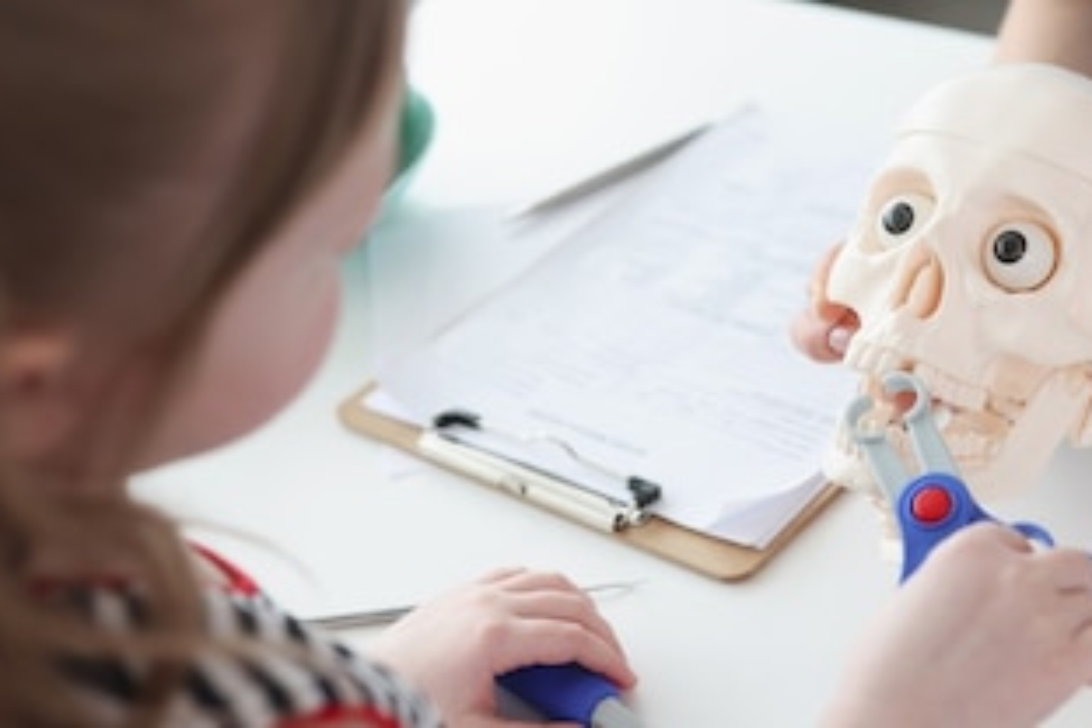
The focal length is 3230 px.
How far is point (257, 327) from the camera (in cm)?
117.3
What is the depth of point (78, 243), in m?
1.070
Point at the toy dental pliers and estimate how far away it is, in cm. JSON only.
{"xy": [932, 481], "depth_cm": 137.6}
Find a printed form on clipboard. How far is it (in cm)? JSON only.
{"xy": [663, 341], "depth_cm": 166.0}
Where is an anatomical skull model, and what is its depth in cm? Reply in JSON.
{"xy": [1016, 267], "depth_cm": 142.2}
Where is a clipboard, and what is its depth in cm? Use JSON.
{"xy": [628, 533], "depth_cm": 152.0}
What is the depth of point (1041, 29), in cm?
177.2
